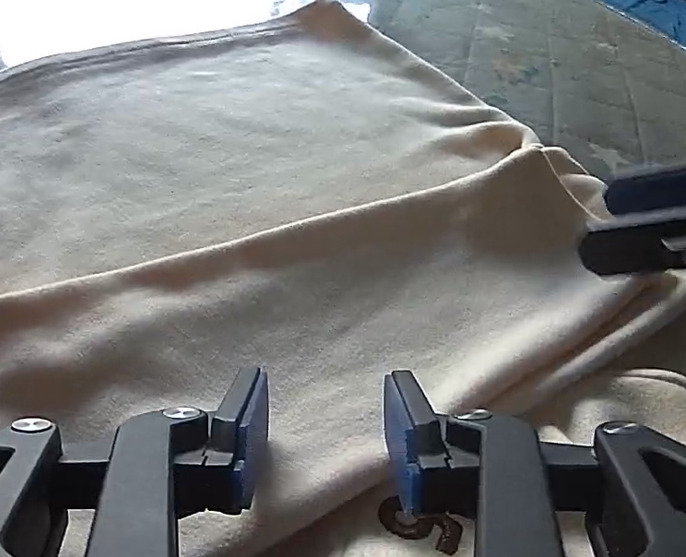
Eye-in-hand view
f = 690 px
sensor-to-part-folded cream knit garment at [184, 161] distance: 0.277 m
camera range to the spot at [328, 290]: 0.213 m
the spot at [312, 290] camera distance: 0.211 m
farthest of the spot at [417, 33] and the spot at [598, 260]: the spot at [417, 33]
